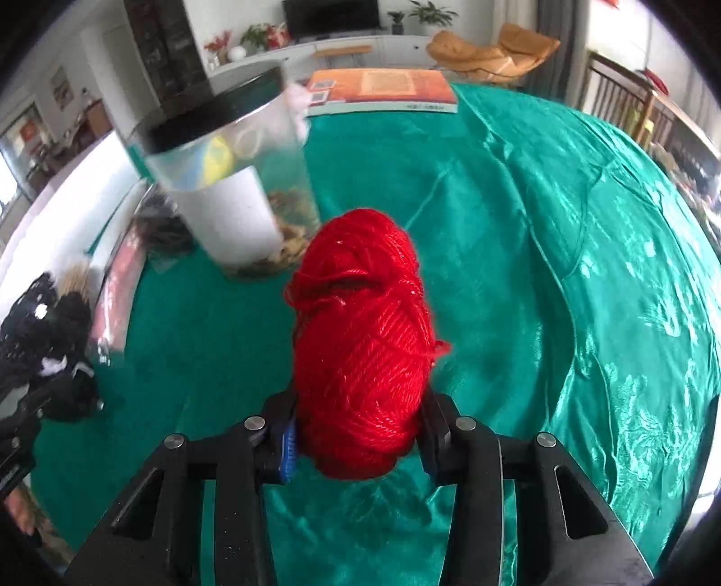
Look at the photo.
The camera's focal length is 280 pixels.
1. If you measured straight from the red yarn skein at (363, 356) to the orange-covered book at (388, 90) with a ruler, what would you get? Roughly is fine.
0.33 m.
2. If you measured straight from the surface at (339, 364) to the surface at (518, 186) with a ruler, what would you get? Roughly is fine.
0.20 m.
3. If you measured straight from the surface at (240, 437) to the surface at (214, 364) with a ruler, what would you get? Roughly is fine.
0.08 m.
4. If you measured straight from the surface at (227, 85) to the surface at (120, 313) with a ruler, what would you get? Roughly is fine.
0.18 m.
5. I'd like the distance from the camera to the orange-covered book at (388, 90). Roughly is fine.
0.27 m.
